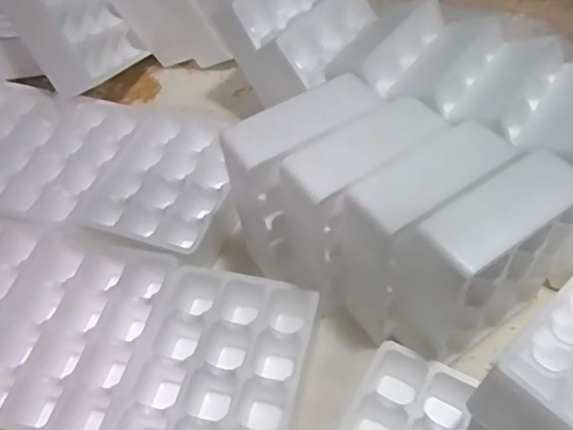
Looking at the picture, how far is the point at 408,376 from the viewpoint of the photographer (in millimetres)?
624

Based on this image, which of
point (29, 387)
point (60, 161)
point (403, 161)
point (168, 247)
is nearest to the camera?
point (403, 161)

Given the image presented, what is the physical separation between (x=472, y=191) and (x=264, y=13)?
458mm

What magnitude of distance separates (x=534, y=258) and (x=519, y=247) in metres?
0.070

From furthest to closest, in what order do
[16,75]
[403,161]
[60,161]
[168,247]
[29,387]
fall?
[16,75], [60,161], [168,247], [29,387], [403,161]

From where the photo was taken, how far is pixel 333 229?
601 millimetres

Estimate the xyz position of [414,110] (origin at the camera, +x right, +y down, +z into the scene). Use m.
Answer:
(0.143, -0.117, 0.603)

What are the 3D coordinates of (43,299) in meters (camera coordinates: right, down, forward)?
(-0.294, 0.103, 0.684)

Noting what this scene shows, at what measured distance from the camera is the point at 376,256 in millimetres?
557

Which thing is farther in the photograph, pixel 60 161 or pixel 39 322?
pixel 60 161

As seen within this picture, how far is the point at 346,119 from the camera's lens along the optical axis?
1.963 ft

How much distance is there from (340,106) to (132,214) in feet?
1.068

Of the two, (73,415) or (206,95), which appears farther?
(206,95)

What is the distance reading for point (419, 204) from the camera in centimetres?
51.8

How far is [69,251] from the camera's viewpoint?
28.57 inches

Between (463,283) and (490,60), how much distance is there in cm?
33.9

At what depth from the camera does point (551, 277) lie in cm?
64.5

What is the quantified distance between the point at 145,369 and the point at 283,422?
0.167 metres

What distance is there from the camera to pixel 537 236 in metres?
0.498

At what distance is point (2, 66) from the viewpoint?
0.956 metres

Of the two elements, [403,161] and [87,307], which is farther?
[87,307]

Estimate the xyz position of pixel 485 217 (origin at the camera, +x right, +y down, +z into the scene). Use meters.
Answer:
(0.186, 0.002, 0.500)

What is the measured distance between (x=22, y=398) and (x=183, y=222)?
28.0 centimetres
